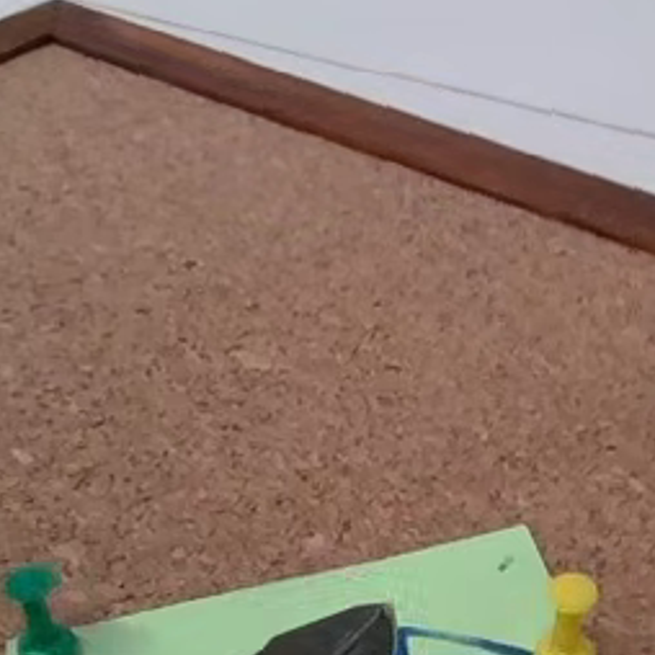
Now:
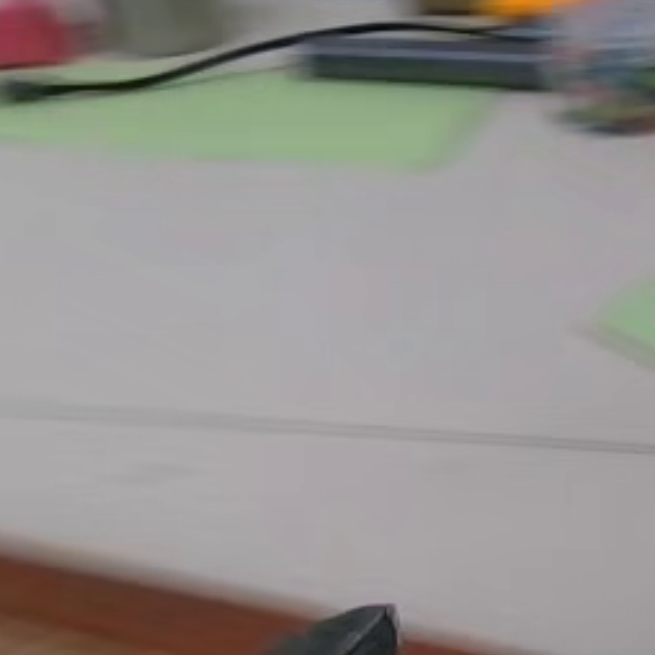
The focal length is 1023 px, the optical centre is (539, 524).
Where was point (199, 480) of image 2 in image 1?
out of view
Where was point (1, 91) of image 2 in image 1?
out of view
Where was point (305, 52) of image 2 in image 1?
out of view
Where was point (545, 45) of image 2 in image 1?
out of view
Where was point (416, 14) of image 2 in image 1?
out of view
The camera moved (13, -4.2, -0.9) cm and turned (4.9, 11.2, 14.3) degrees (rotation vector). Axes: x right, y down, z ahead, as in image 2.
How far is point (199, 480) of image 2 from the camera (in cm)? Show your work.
In image 1: out of view, so can't triangulate
Depth ≈ 25.7 cm
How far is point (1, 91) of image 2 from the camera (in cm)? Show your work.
In image 1: out of view, so can't triangulate
Depth ≈ 46.5 cm
